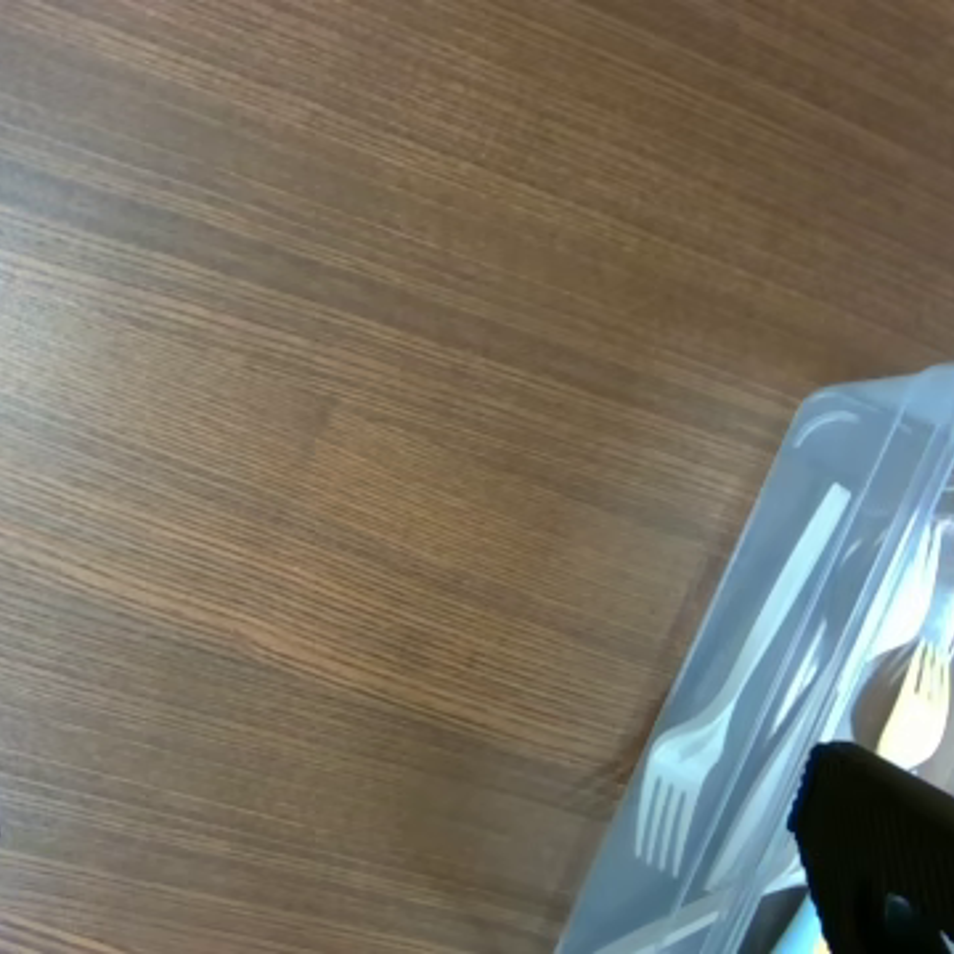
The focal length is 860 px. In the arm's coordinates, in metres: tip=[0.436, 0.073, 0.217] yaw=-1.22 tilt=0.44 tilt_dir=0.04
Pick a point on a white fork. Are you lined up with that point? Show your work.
White fork: pixel (685, 753)
Spot straight below the gripper: (311, 546)
Offset right in the picture ≈ 0.151 m
Offset up in the picture ≈ -0.085 m
Picture right, in the arm's axes = (cos(yaw), sin(yaw)) = (cos(-1.22), sin(-1.22)) = (0.344, -0.939)
Picture up, in the arm's axes = (-sin(yaw), cos(yaw)) = (0.939, 0.344)
Move = offset right × picture right + offset up × picture up = 0.151 × (0.344, -0.939) + (-0.085) × (0.939, 0.344) = (-0.028, -0.171) m
Goal = tip + move = (0.436, 0.073) + (-0.028, -0.171) = (0.408, -0.098) m
Length of the move = √((-0.028)² + (-0.171)²) = 0.173 m
Lined up (within 0.02 m)? 0.173 ≥ 0.02, so no
